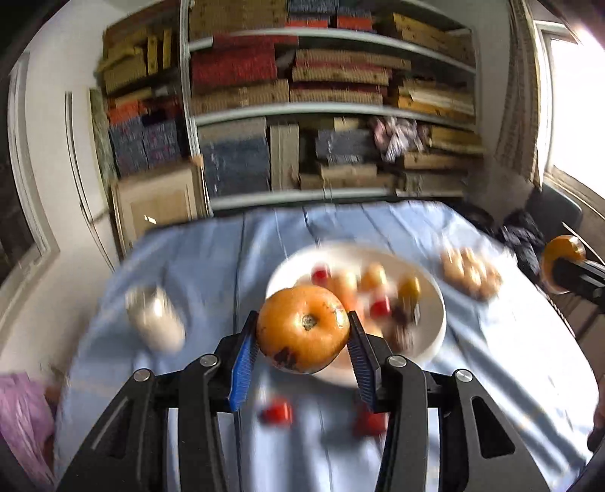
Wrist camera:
width across the large yellow-orange fruit seen at (303, 321): 42 millimetres
estimated depth of the large yellow-orange fruit seen at (303, 321): 100 millimetres
distance the large yellow-orange fruit seen at (303, 321) to the white plate seen at (351, 257): 322 millimetres
